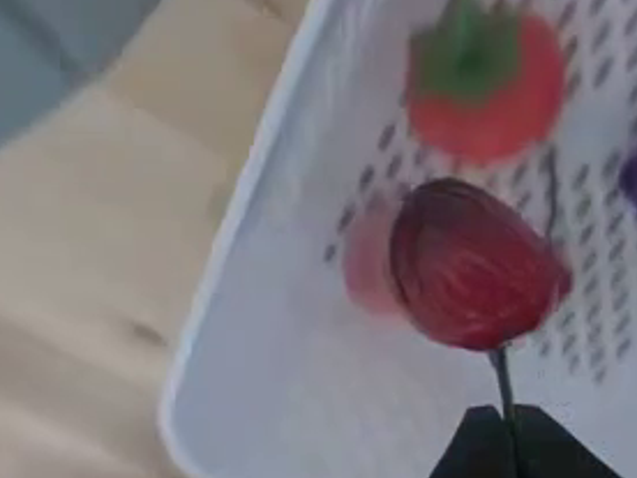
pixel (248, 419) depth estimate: 181 millimetres
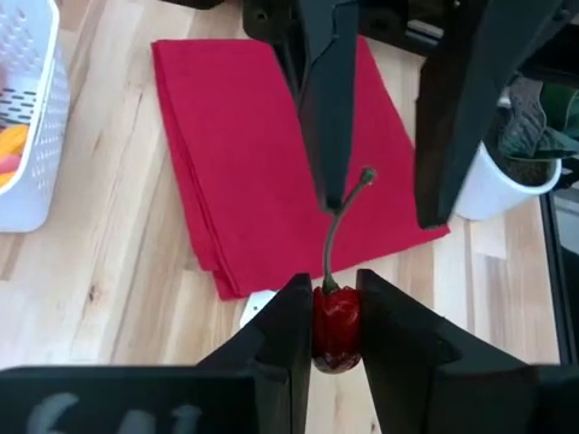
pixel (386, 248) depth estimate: 346 millimetres
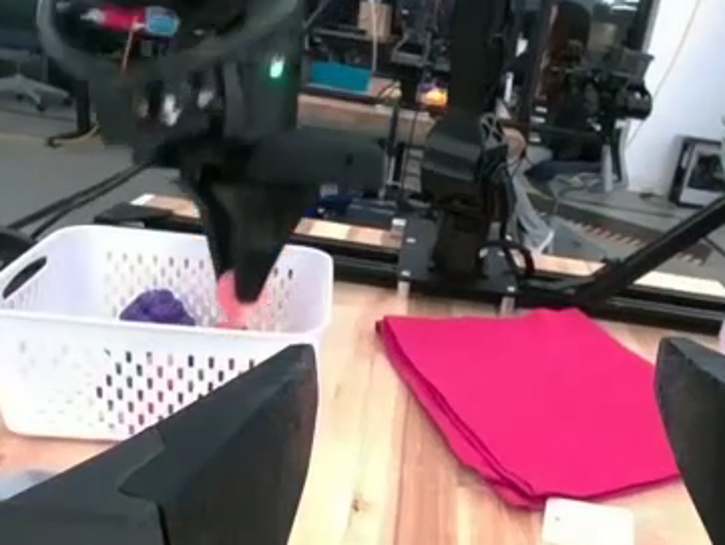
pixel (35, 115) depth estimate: 4923 millimetres
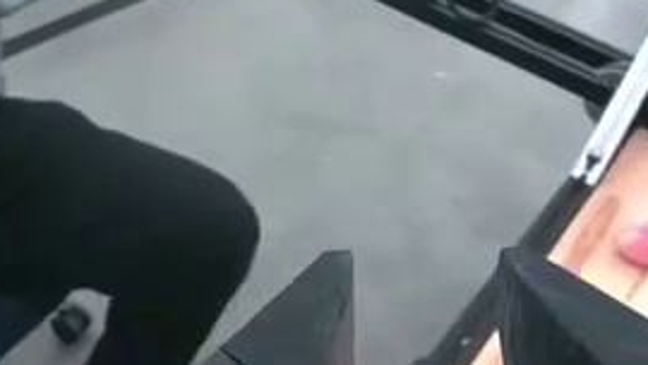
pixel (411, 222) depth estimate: 1763 millimetres
